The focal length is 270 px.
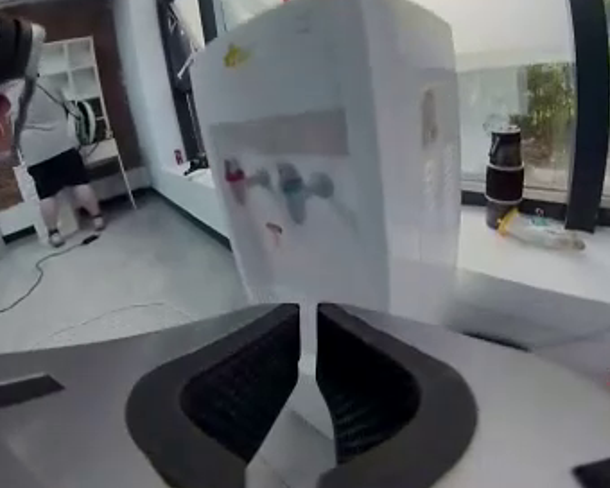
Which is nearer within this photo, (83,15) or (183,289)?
(183,289)

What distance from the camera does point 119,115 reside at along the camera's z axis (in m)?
2.53

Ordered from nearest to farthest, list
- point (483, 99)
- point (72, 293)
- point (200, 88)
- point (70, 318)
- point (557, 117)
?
point (200, 88)
point (557, 117)
point (483, 99)
point (70, 318)
point (72, 293)

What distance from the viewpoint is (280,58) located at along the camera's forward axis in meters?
0.20

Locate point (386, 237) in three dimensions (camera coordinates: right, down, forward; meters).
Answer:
(0.073, -0.004, 0.242)

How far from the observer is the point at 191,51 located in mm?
1723

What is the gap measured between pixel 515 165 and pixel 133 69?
2851 millimetres

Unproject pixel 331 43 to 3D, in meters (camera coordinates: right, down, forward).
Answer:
(0.020, -0.151, 0.169)

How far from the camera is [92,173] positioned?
2520mm

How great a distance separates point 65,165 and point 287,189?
102.70 inches

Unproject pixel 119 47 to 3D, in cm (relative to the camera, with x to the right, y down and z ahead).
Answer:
(-209.3, -202.6, 211.1)

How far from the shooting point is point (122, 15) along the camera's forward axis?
167.5cm

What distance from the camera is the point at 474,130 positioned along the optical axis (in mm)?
695

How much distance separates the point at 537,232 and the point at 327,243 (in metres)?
0.57

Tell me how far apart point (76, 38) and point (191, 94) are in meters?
1.62

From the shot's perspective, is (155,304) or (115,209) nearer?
(155,304)

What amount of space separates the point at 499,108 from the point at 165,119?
8.071ft

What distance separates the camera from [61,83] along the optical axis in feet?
6.18

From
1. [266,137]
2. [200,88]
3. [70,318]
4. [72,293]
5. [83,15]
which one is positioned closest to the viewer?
[266,137]

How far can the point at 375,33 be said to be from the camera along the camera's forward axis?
158 millimetres

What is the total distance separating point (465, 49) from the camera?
562 millimetres

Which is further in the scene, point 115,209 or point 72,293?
point 115,209

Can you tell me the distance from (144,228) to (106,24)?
2.48m
